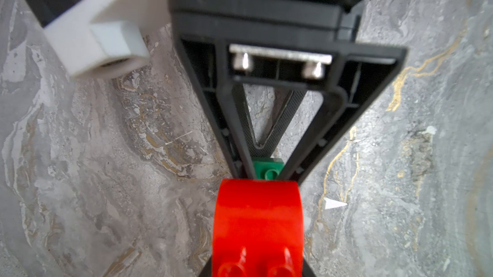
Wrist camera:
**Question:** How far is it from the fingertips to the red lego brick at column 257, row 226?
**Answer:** 3.7 centimetres away.

